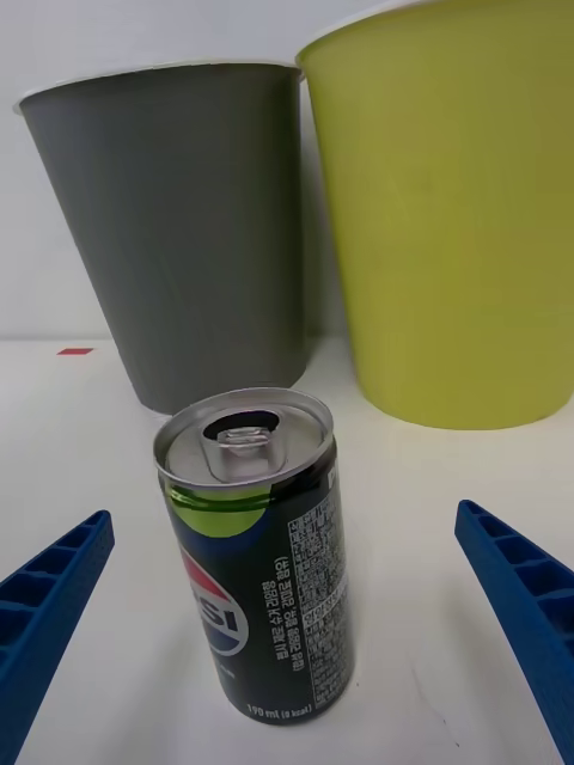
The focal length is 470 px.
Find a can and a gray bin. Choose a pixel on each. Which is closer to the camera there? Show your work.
Can: at (254, 506), depth: about 11.6 cm
Gray bin: at (188, 216), depth: about 29.4 cm
Compare the depths: 11.6 < 29.4
Answer: can
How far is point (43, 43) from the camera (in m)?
0.449
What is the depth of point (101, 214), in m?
0.300
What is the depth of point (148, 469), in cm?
31.2
